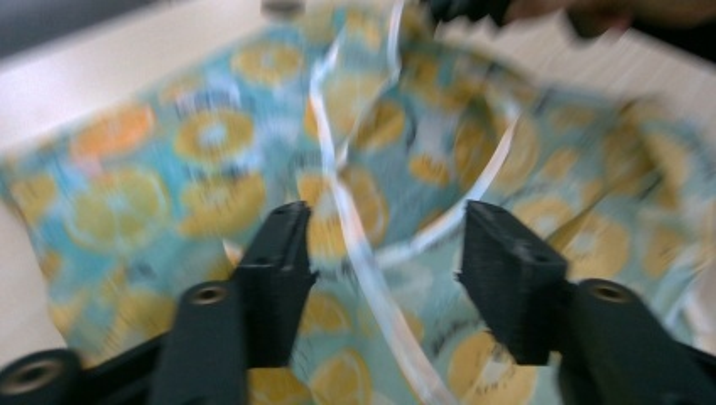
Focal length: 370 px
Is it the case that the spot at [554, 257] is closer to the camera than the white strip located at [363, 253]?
yes
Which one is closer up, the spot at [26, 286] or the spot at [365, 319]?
spot at [365, 319]
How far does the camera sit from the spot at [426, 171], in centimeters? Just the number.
22
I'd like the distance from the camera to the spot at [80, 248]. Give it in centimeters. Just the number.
17
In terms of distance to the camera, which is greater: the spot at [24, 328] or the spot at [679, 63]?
spot at [679, 63]
